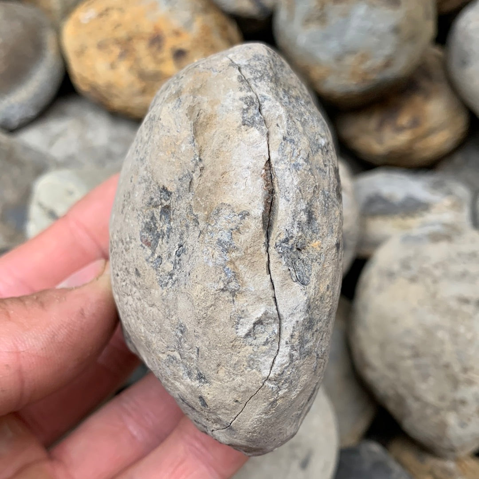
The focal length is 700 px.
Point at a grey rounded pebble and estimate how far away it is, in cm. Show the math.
Position in the image: (231, 244)
Endpoints: (225, 52), (240, 449)
Apparent size = √((240 − 225)² + (449 − 52)²) = 397 px
Actual size ≈ 9.3 cm
Depth = focal length × actual size / apparent size = 700 × 9.3 / 397 = 16.4 cm
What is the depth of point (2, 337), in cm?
19.0
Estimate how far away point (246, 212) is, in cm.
15.6
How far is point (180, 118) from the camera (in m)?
0.166
